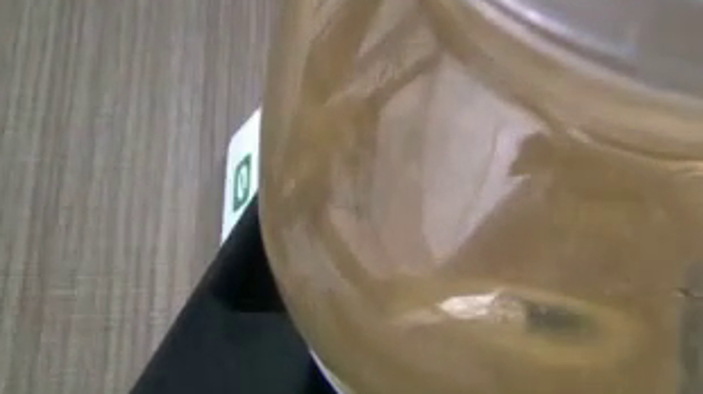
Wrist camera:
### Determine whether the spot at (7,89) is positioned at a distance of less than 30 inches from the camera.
yes

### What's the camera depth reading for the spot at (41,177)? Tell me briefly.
From the lens, the spot at (41,177) is about 10.6 inches away.

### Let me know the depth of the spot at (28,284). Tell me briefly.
Measured from the camera, the spot at (28,284) is 10.1 inches away.

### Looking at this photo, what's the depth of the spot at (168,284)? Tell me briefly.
The spot at (168,284) has a depth from the camera of 10.6 inches.

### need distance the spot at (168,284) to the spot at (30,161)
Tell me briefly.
Straight-line distance, the spot at (168,284) to the spot at (30,161): 2.4 inches.

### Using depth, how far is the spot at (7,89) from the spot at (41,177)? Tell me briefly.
As the crow flies, the spot at (7,89) to the spot at (41,177) is 1.3 inches.

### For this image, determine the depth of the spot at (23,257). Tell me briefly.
The spot at (23,257) sits 10.2 inches from the camera.

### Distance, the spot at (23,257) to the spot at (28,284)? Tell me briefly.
The spot at (23,257) and the spot at (28,284) sit about 0.3 inches from each other.

